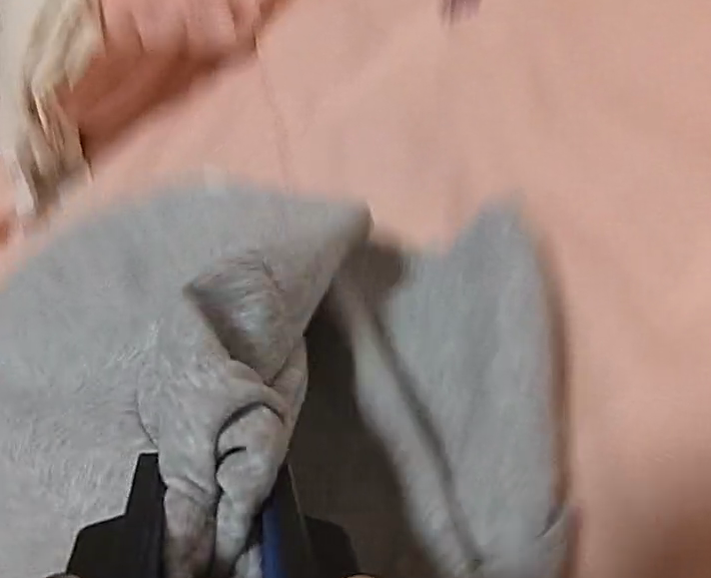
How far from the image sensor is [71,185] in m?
0.482

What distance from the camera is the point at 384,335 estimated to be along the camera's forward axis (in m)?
0.189

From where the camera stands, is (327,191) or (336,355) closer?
(336,355)

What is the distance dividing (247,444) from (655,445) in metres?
0.107

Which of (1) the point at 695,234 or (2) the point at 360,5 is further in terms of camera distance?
(2) the point at 360,5

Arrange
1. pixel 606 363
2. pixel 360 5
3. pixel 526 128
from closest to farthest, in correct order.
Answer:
pixel 606 363
pixel 526 128
pixel 360 5

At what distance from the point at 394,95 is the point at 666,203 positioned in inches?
5.95

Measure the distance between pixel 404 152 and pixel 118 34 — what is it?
0.793 ft

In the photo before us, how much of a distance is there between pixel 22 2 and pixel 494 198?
0.413m

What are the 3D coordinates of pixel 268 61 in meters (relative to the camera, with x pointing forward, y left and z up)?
(0.387, 0.052, 0.151)

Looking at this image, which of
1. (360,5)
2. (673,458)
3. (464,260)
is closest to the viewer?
(673,458)

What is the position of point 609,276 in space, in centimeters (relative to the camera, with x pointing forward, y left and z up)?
(17.9, -7.9, 0.4)

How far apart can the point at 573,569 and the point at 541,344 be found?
0.061 metres

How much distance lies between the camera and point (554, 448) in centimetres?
15.3

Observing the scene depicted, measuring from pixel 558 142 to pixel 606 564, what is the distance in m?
0.147

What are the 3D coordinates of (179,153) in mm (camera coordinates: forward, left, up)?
(394, 115, 92)

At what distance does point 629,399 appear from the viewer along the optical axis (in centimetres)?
15.6

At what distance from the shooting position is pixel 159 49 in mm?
429

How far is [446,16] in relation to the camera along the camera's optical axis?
0.958 ft

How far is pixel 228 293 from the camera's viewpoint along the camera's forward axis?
13.8cm

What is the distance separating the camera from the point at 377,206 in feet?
0.842

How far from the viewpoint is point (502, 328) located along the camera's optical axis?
0.169 m
